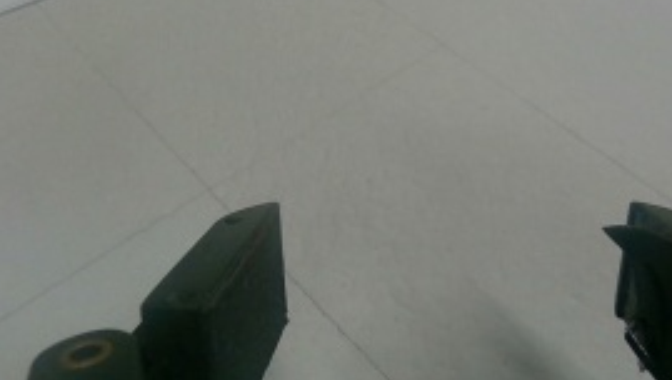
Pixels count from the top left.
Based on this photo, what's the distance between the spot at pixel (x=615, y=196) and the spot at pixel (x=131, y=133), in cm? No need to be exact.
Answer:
14 cm
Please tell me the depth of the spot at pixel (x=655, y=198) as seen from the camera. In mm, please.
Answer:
145 mm
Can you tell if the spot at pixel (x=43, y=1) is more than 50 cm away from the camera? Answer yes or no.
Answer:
No
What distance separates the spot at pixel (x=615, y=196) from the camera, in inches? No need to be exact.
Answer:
6 in
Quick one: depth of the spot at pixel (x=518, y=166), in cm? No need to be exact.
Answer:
15 cm
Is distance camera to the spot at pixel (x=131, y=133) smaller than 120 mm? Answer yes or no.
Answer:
No
